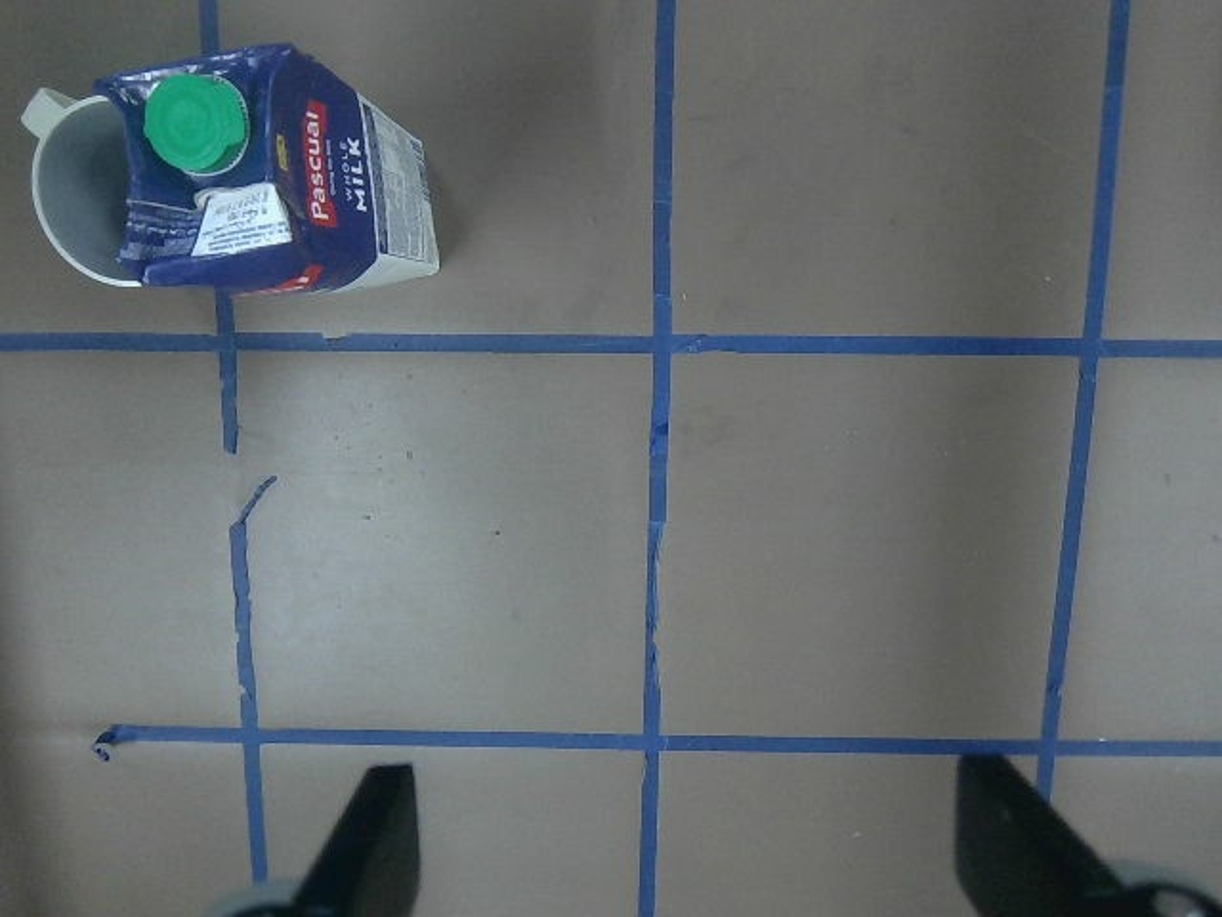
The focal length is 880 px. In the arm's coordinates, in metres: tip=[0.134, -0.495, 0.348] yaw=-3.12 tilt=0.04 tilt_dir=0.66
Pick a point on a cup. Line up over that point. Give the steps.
Cup: pixel (79, 176)
Where the gripper would land: (655, 490)
Offset right in the picture ≈ -0.271 m
Offset up in the picture ≈ 0.163 m
Picture right, in the arm's axes = (cos(yaw), sin(yaw)) = (cos(-3.12), sin(-3.12)) = (-1.000, -0.022)
Picture up, in the arm's axes = (-sin(yaw), cos(yaw)) = (0.022, -1.000)
Move = offset right × picture right + offset up × picture up = -0.271 × (-1.000, -0.022) + 0.163 × (0.022, -1.000) = (0.275, -0.157) m
Target = tip + move = (0.134, -0.495) + (0.275, -0.157) = (0.409, -0.652) m
Length of the move = √(0.275² + (-0.157)²) = 0.317 m
Lined up before moving (within 0.02 m)? 0.317 ≥ 0.02, so no
